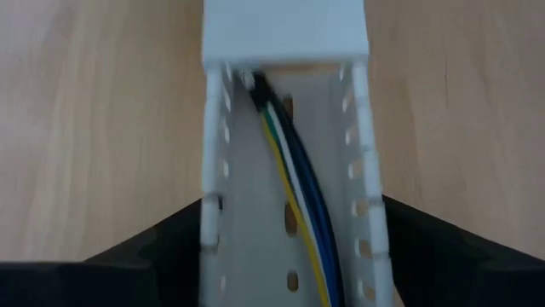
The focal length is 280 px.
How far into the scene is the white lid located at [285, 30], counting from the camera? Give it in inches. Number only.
3.6
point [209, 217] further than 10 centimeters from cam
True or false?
False.
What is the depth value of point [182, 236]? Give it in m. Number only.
0.070
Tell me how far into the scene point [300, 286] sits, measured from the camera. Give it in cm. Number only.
10.8
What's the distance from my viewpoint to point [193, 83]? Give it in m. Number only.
0.136
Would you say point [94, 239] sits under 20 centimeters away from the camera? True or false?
True.
